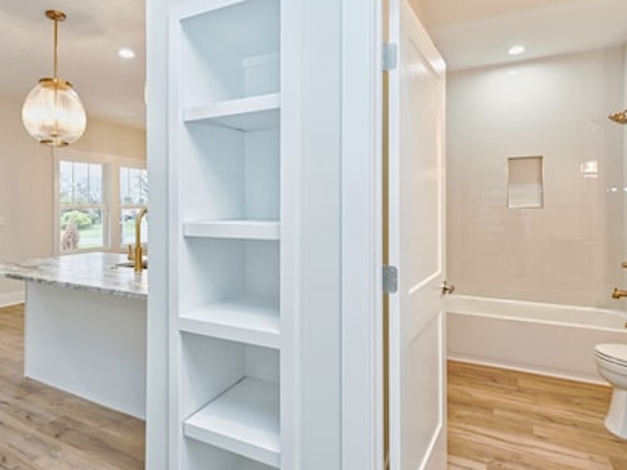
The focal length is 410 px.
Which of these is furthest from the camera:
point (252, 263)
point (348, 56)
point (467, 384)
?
point (467, 384)

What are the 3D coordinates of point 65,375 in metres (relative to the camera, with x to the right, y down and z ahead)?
(-1.75, 0.98, 2.81)

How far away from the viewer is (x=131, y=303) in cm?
250

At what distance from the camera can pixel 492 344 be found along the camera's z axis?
3363 mm

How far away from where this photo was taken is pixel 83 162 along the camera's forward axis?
5.79 metres

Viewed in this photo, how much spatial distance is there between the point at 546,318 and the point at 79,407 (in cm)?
365

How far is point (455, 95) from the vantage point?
13.1 feet

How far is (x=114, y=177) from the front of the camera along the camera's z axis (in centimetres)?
623

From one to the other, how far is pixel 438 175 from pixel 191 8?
4.03 feet

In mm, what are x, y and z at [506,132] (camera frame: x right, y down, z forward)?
(1763, -952, 3856)

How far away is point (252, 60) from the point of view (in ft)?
5.41

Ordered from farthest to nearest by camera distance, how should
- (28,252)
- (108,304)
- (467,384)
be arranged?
1. (28,252)
2. (467,384)
3. (108,304)

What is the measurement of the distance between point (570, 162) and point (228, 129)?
3283 millimetres

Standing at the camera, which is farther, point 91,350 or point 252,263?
point 91,350

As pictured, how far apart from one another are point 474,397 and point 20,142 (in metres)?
5.76

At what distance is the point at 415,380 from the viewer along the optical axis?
1515mm

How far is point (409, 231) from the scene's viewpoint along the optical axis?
1404 mm

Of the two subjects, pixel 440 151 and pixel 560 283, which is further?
pixel 560 283

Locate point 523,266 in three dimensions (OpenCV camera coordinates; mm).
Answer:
(1877, 274, 3854)

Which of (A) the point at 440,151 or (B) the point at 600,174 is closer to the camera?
(A) the point at 440,151

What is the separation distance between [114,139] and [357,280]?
6178mm

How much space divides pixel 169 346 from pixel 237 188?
0.67 metres

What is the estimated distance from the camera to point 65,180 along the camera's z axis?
5.60 metres
